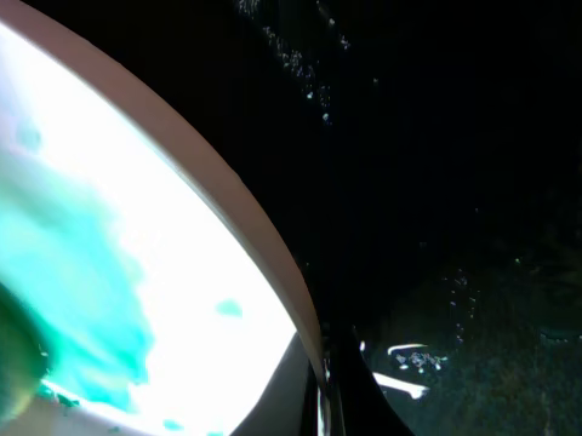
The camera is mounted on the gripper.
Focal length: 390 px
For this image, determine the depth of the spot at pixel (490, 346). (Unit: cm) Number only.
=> 8.2
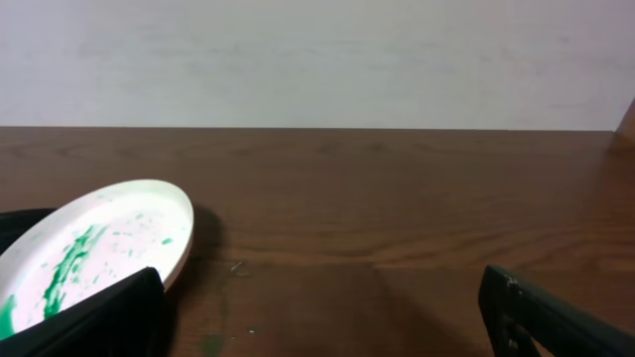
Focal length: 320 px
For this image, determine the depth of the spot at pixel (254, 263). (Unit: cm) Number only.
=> 33.2
